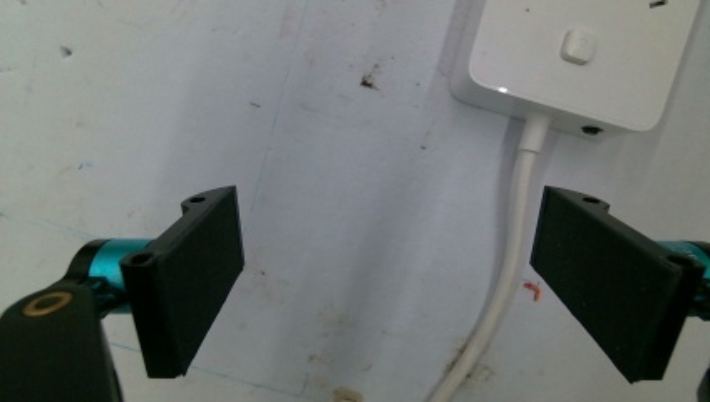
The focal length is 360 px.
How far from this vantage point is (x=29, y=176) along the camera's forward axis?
0.191m

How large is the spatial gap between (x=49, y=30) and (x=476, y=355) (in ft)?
0.904

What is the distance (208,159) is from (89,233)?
0.076 meters

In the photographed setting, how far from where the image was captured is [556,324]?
189 millimetres

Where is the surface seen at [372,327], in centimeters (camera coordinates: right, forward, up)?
(0.9, 19.1, -6.6)

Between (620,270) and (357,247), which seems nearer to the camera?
(620,270)

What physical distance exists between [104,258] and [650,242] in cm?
11.1

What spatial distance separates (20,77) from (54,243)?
88mm

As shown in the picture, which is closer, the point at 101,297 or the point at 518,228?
the point at 101,297

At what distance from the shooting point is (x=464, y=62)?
0.160m

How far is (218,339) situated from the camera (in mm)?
194

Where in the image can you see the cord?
(513, 243)

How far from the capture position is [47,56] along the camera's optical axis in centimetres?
18.6

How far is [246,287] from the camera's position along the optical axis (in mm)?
191

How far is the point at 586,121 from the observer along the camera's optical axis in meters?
0.158

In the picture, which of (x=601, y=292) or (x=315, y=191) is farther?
(x=315, y=191)

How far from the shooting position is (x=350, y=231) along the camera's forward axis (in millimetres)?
188

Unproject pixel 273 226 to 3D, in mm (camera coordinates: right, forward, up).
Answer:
(-42, 189, -13)
